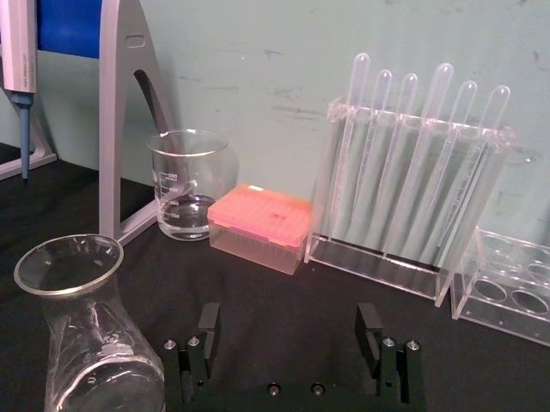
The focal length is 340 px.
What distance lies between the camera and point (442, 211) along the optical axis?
0.378m

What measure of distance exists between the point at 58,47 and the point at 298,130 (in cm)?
27.3

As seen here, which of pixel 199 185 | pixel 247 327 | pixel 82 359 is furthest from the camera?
pixel 199 185

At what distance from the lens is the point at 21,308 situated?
1.014 ft

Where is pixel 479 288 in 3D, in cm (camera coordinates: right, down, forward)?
(21.3, 8.5, 34.5)

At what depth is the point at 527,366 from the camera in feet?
0.973

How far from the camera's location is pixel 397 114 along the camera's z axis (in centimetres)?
32.2

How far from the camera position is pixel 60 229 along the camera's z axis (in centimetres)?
42.0

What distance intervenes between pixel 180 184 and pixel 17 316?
0.194m

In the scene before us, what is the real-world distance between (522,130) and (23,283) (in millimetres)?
401

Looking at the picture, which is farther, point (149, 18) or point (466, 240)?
point (149, 18)

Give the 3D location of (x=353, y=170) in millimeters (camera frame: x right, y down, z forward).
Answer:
(95, -42, 397)

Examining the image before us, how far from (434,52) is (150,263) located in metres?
0.365

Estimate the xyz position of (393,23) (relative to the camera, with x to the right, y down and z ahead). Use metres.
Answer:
(0.115, -0.175, 0.320)

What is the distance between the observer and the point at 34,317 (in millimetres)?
303

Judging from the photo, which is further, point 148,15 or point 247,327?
point 148,15

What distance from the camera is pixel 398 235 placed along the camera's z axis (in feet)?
1.356

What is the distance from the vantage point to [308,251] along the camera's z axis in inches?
15.56

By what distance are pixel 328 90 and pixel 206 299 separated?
0.848 ft

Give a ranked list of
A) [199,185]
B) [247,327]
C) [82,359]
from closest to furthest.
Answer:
1. [82,359]
2. [247,327]
3. [199,185]

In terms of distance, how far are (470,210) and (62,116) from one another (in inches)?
23.84

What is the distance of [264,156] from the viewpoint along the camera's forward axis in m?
0.440

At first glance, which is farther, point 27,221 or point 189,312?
point 27,221
